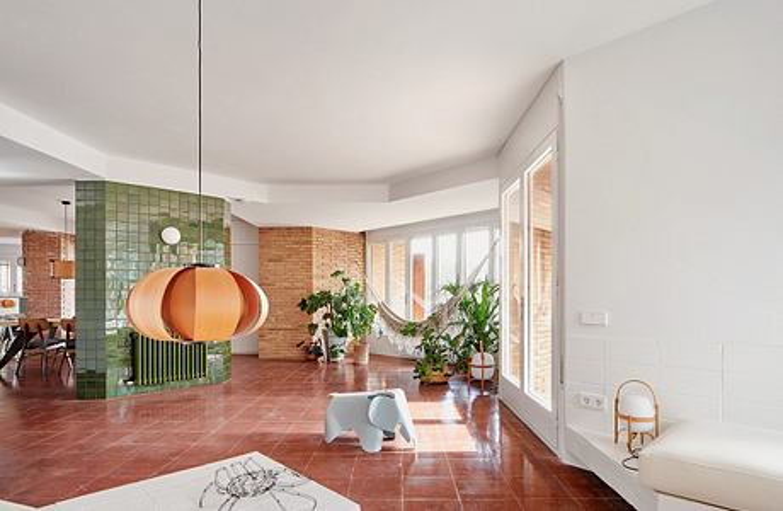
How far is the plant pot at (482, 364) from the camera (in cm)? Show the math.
Opposite edges: (482, 352), (482, 380)
True size ≈ 29.3 cm
Size in pixels = 380 − 352 = 28 px
Focal length ≈ 480 px
Depth = focal length × true size / size in pixels = 480 × 29.3 / 28 = 502.3 cm
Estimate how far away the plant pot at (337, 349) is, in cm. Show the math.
Opposite edges: (334, 334), (334, 361)
True size ≈ 39.3 cm
Size in pixels = 361 − 334 = 27 px
Depth = focal length × true size / size in pixels = 480 × 39.3 / 27 = 698.7 cm
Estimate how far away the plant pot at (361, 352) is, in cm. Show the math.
Opposite edges: (361, 341), (361, 365)
True size ≈ 33.9 cm
Size in pixels = 365 − 341 = 24 px
Depth = focal length × true size / size in pixels = 480 × 33.9 / 24 = 678.0 cm
